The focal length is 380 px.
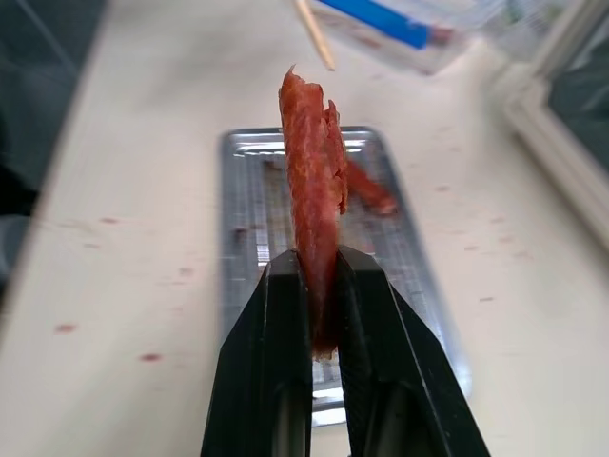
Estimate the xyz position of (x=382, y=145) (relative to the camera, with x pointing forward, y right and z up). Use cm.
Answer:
(31.8, 6.8, 7.0)

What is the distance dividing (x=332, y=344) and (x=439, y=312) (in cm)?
18.3

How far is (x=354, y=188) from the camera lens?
0.945 feet

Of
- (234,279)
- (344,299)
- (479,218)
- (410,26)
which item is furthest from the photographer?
(410,26)

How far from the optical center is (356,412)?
0.067 metres

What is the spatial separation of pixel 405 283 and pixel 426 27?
0.256 meters

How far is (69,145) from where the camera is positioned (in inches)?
12.51

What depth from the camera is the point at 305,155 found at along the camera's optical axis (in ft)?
0.319

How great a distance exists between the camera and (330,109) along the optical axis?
112 mm

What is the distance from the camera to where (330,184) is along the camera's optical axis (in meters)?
0.093

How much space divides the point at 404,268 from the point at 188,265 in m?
0.152

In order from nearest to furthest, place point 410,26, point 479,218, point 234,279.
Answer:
point 234,279, point 479,218, point 410,26

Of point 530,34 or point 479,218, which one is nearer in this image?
point 479,218

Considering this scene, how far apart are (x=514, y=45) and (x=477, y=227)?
26.4 cm

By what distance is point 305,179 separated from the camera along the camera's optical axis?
9.4 centimetres

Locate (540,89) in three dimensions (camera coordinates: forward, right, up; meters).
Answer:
(0.308, 0.197, 0.114)

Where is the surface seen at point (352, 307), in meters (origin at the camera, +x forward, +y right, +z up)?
(0.069, 0.009, -0.014)

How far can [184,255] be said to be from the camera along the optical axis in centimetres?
27.0

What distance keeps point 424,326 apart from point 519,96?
1.090 feet

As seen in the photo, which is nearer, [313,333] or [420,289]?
[313,333]

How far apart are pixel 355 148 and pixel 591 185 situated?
17.9 cm

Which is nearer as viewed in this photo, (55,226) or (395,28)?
(55,226)

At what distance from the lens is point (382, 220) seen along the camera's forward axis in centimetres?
28.3
